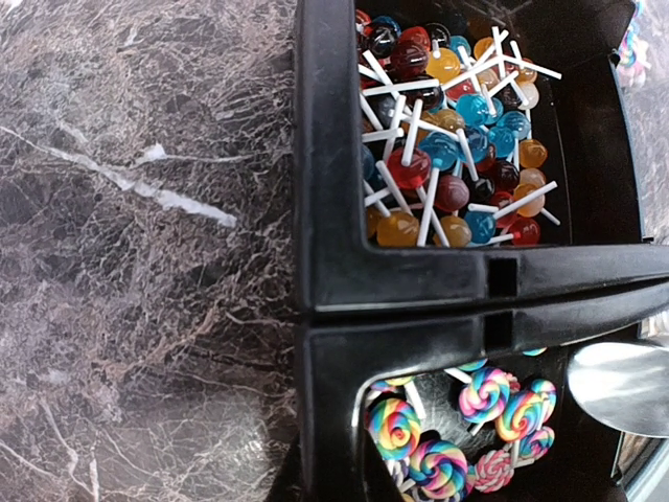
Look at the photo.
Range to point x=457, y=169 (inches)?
Around 5.1in.
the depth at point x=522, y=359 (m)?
Around 0.150m.
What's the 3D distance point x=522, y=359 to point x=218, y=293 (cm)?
Around 14.0cm.
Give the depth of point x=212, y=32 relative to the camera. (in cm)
Around 12.5cm.
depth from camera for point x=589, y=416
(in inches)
Around 5.5in.
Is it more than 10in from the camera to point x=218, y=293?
No.
